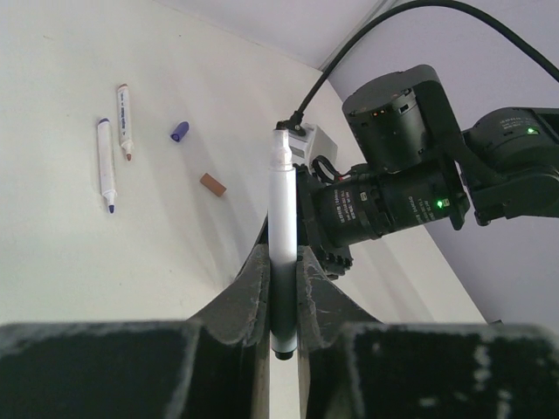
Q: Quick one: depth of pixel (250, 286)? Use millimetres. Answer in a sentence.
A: Its depth is about 102 mm.
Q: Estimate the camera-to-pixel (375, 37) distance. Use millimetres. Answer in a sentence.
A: The depth is 910 mm.
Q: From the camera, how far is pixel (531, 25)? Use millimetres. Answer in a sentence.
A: The depth is 698 mm.
